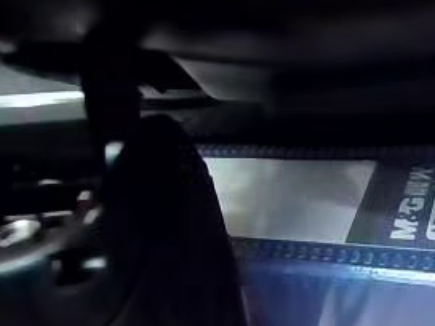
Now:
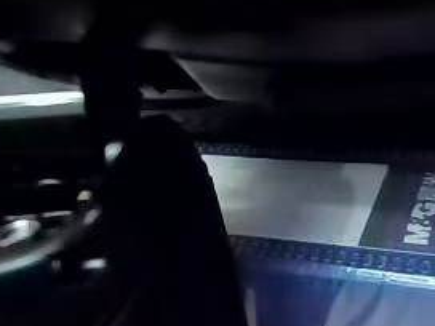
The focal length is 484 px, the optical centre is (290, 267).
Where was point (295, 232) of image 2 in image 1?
moved
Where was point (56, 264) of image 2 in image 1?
on the gripper
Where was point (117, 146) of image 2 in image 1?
on the gripper
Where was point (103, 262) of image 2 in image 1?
on the gripper
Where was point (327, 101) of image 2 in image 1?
on the gripper
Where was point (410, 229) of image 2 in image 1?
moved
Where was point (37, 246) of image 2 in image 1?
on the gripper
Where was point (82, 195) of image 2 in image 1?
on the gripper
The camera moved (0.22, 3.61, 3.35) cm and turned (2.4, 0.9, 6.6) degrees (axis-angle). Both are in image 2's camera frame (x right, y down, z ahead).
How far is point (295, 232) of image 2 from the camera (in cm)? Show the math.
In image 1: it moved, so can't triangulate
Depth by eye ≈ 8.3 cm
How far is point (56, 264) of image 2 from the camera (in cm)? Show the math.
In image 1: it moves with the camera, so can't triangulate
Depth by eye ≈ 4.8 cm
